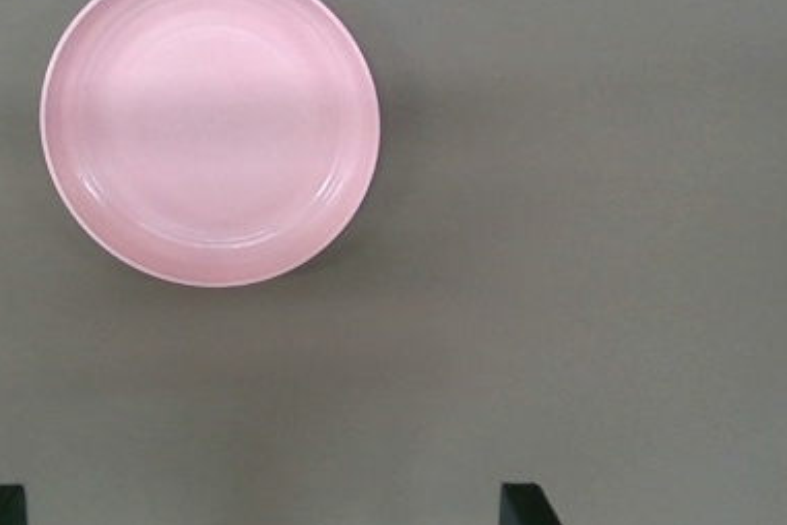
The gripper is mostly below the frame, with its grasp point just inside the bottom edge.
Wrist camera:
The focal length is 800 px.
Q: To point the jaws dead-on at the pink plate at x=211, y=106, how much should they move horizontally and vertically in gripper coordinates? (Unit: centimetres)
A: 5.3 centimetres left and 9.0 centimetres up.
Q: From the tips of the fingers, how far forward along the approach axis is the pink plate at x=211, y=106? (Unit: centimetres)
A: Around 32.7 centimetres.
